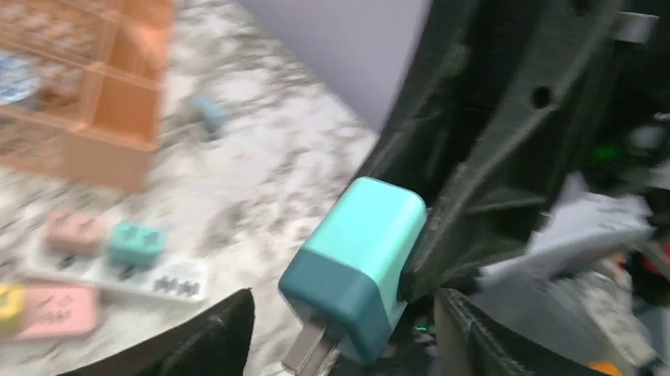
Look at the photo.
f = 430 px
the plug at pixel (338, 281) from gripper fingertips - 3 cm
